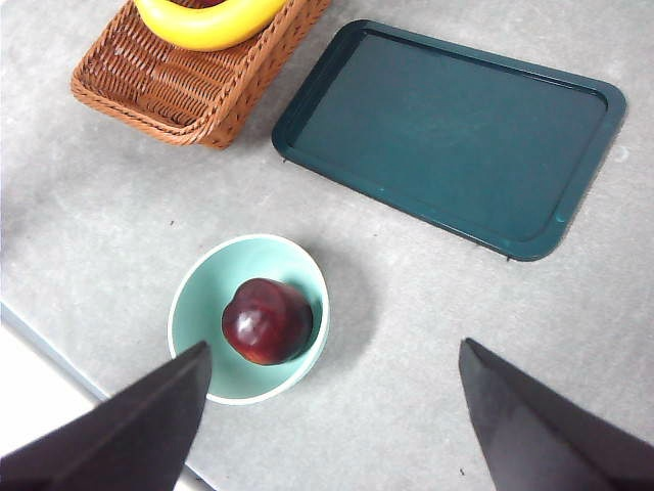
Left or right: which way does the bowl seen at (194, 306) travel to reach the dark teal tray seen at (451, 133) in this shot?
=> right
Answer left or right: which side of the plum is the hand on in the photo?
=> right
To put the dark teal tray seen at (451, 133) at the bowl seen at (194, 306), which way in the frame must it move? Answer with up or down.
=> down
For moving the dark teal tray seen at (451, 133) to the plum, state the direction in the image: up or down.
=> down
